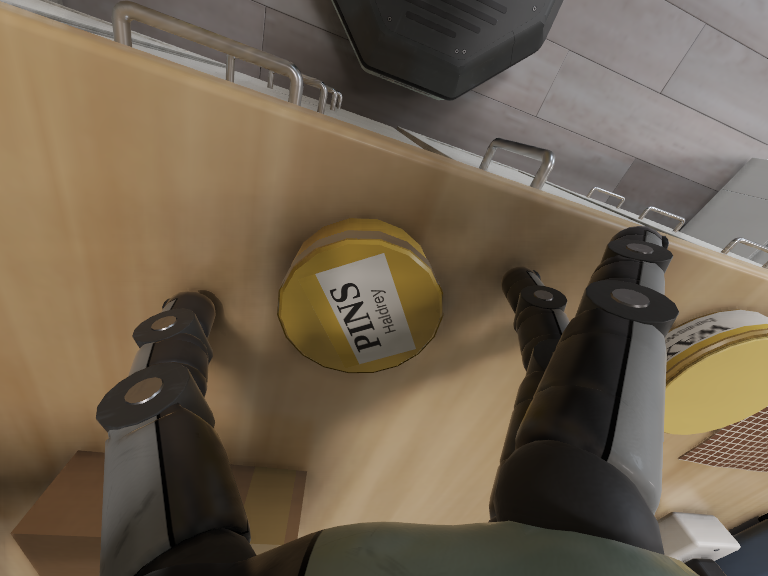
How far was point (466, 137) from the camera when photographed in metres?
0.939

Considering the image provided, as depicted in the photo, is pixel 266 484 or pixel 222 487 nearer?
pixel 222 487

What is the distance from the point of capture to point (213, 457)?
6.8 centimetres

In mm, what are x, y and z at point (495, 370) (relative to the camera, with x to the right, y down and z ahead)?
(69, 51, 185)

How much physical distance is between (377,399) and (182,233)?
0.140m

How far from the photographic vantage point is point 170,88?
10.1 cm

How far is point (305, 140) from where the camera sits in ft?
0.368

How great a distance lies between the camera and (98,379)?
167 millimetres

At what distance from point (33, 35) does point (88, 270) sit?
8.4cm

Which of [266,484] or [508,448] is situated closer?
[508,448]

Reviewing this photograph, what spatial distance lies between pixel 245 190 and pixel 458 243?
9.3 cm

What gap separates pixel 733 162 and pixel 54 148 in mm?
1666

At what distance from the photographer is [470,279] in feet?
0.489

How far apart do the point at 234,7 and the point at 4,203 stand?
0.946 meters

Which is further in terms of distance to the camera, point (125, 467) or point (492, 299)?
point (492, 299)

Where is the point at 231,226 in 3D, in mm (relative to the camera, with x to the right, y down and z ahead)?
(-65, -26, 127)

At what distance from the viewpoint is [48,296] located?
13.8cm

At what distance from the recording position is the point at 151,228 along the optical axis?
0.411ft

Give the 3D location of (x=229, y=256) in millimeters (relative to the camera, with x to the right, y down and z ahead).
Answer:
(-69, -14, 134)

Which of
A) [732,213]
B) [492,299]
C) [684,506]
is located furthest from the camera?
[732,213]

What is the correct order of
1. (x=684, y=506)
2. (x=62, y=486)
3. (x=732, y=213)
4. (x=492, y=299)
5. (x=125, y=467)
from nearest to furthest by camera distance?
1. (x=125, y=467)
2. (x=492, y=299)
3. (x=62, y=486)
4. (x=684, y=506)
5. (x=732, y=213)

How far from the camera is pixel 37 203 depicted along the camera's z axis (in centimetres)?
11.7
